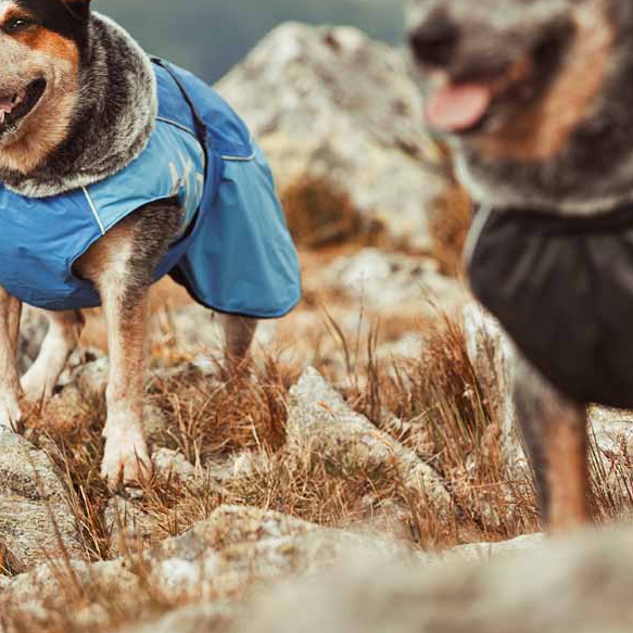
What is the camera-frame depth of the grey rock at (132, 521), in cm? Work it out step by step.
Edge pixels: (118, 494), (118, 556)
Physical size parallel to the image plane ≈ 21.6 cm
Apparent size = 556 - 494 = 62 px
Focal length ≈ 1070 px
Distance from the camera = focal length × physical size / apparent size = 1070 × 21.6 / 62 = 372.8 cm
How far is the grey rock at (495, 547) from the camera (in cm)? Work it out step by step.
Edge pixels: (447, 551), (545, 536)
Physical size parallel to the image plane ≈ 27.6 cm
Apparent size = √((545 - 447)² + (551 - 536)²) = 99 px
Distance from the camera = focal length × physical size / apparent size = 1070 × 27.6 / 99 = 298.3 cm
